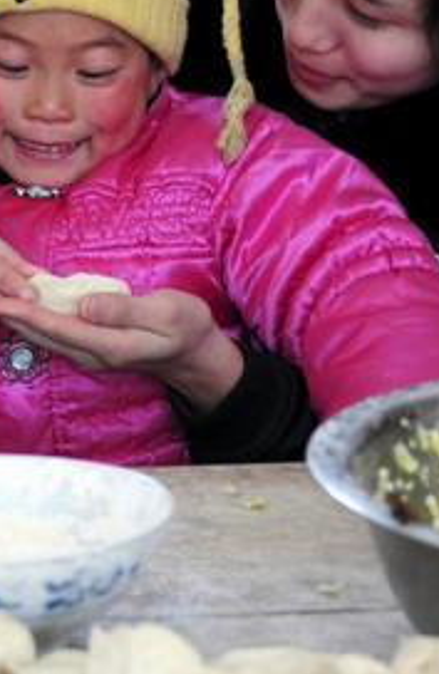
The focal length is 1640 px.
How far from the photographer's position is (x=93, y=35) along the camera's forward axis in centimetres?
148

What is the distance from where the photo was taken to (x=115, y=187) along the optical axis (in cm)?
155

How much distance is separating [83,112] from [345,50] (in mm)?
242

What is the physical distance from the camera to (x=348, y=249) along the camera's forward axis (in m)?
1.50

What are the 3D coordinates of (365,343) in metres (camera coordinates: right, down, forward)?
(0.13, 0.01, 1.42)

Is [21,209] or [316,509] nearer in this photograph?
[316,509]

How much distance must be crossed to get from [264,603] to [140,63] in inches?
27.0

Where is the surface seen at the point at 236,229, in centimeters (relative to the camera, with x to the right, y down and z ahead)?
(2, -10, 156)

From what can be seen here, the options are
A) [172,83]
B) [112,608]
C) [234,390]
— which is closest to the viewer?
[112,608]

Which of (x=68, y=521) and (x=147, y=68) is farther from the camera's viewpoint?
(x=147, y=68)

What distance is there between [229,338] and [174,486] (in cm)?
33

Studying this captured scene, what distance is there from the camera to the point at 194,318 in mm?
1318

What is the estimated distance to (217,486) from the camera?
121 centimetres

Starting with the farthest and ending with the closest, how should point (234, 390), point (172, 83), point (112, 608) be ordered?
point (172, 83) → point (234, 390) → point (112, 608)

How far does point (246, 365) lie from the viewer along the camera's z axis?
1435 millimetres

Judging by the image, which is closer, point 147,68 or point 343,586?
point 343,586

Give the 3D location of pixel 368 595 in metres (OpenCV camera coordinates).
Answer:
(0.09, 0.16, 1.01)

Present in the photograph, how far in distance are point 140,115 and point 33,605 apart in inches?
30.9

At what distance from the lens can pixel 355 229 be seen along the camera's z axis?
1.52m

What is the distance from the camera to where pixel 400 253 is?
150 centimetres

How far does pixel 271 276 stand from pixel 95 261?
0.54ft

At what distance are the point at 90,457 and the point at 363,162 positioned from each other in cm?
43

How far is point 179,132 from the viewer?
1.60 metres
